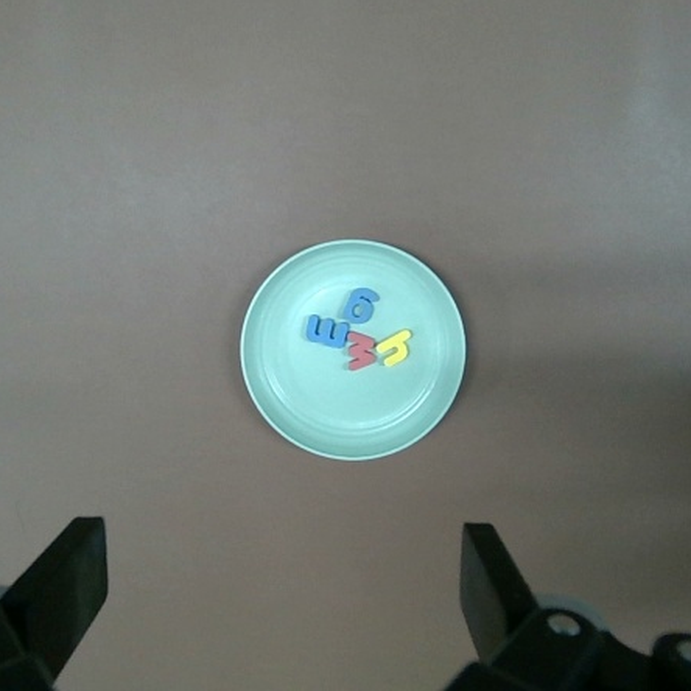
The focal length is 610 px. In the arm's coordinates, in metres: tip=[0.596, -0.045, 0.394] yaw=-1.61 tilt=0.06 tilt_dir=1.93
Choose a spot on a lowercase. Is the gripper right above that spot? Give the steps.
Lowercase: pixel (357, 340)
Where the gripper would land: (336, 344)
Error right in the image ≈ 0.019 m
Error up in the image ≈ 0.003 m
Image right, in the arm's axes = (cos(yaw), sin(yaw)) = (cos(-1.61), sin(-1.61)) = (-0.039, -0.999)
Image up, in the arm's axes = (-sin(yaw), cos(yaw)) = (0.999, -0.039)
Move = error right * image right + error up * image up = 0.019 * (-0.039, -0.999) + 0.003 * (0.999, -0.039) = (0.002, -0.019) m
Goal = tip + move = (0.596, -0.045) + (0.002, -0.019) = (0.598, -0.064) m
Distance to move = sqrt(0.002^2 + (-0.019)^2) = 0.019 m
Lined up (within 0.02 m)? 0.019 < 0.02, so yes
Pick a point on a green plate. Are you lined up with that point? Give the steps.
Green plate: pixel (287, 396)
Where the gripper would land: (336, 344)
Error right in the image ≈ -0.047 m
Error up in the image ≈ -0.049 m
Image right, in the arm's axes = (cos(yaw), sin(yaw)) = (cos(-1.61), sin(-1.61)) = (-0.039, -0.999)
Image up, in the arm's axes = (-sin(yaw), cos(yaw)) = (0.999, -0.039)
Move = error right * image right + error up * image up = -0.047 * (-0.039, -0.999) + (-0.049) * (0.999, -0.039) = (-0.047, 0.049) m
Goal = tip + move = (0.596, -0.045) + (-0.047, 0.049) = (0.549, 0.004) m
Distance to move = sqrt((-0.047)^2 + 0.049^2) = 0.068 m
Lined up (within 0.02 m)? 0.068 >= 0.02, so no
